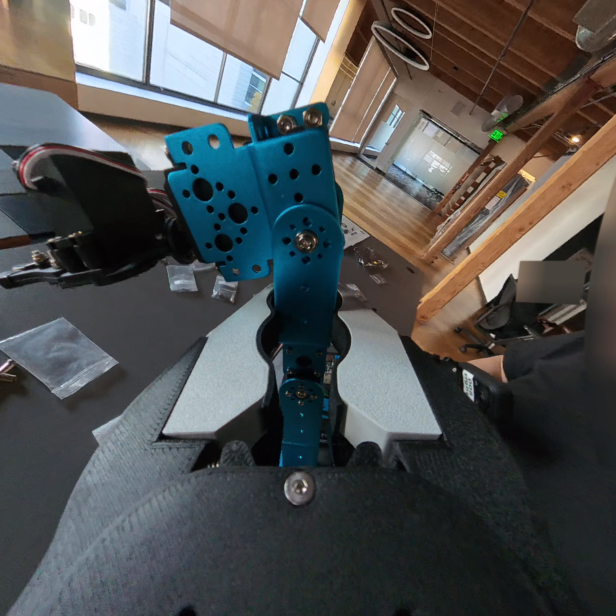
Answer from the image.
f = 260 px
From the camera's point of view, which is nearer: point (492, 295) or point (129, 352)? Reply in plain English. Point (129, 352), it seems.
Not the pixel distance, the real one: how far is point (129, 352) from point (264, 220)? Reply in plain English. Close to 0.31 metres.
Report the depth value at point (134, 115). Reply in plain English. 2.97 metres or so.
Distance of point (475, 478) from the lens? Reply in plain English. I'd estimate 0.05 metres.
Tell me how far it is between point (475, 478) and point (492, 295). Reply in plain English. Just about 5.81 metres.
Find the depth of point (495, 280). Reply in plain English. It's roughly 4.96 metres from the lens.
